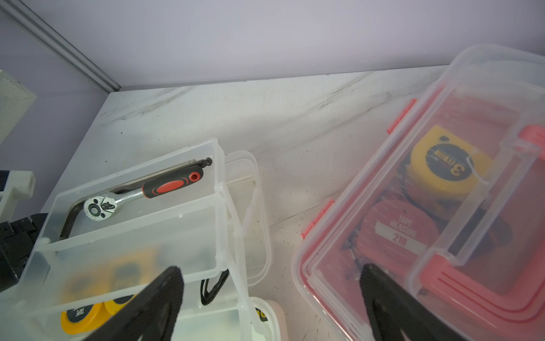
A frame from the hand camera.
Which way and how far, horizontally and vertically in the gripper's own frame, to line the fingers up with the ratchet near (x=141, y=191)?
16.5 centimetres left, 4.4 centimetres down
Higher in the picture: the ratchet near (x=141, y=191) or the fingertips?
The ratchet near (x=141, y=191)
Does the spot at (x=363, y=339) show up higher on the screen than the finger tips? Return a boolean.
False
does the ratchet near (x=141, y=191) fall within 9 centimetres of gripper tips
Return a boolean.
False
